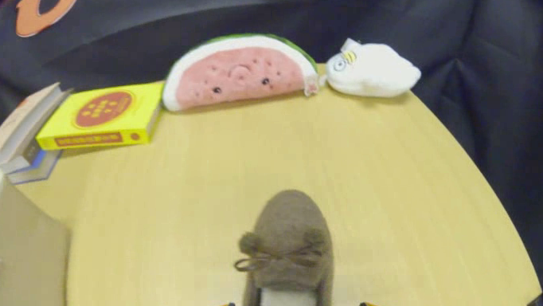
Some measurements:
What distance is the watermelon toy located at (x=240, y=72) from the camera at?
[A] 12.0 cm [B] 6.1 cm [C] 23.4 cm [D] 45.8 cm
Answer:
[D] 45.8 cm
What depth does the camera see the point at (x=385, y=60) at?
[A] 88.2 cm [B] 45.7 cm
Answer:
[B] 45.7 cm
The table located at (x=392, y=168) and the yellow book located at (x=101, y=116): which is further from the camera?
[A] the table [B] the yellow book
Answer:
[B] the yellow book
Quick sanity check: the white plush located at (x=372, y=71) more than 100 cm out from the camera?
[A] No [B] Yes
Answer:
[A] No
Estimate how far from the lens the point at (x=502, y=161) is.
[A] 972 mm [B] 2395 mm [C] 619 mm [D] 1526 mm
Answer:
[C] 619 mm
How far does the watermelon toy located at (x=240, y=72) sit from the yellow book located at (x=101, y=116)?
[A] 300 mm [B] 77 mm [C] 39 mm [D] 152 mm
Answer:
[A] 300 mm
